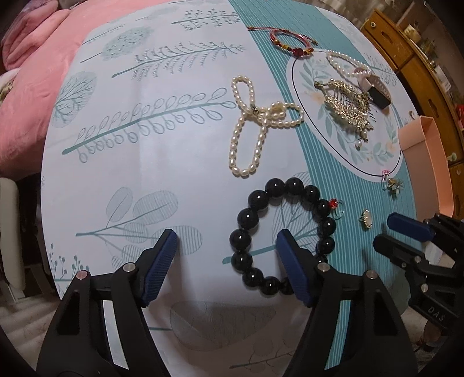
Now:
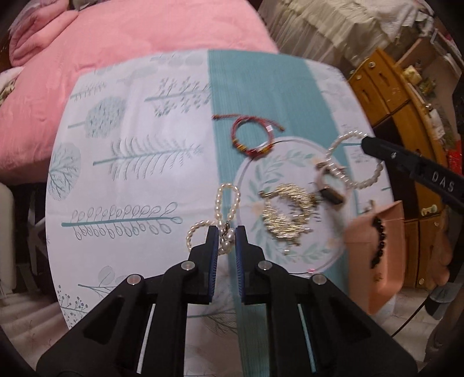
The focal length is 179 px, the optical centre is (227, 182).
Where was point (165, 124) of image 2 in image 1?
[198, 34]
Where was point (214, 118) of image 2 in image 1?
[249, 29]
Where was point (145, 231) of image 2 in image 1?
[185, 122]
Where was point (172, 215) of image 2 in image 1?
[221, 100]
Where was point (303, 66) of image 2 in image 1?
[316, 10]
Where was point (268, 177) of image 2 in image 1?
[318, 73]
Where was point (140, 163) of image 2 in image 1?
[175, 61]
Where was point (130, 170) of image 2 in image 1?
[162, 68]
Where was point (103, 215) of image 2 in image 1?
[122, 119]
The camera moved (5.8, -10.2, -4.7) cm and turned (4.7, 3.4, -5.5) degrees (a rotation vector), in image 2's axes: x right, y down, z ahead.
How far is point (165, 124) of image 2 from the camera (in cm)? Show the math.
In image 1: (198, 34)
Lens distortion: too large to triangulate
Depth by eye ≈ 23.3 cm
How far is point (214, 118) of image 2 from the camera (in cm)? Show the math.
In image 1: (249, 29)
Lens distortion: too large to triangulate
Depth by eye ≈ 24.5 cm
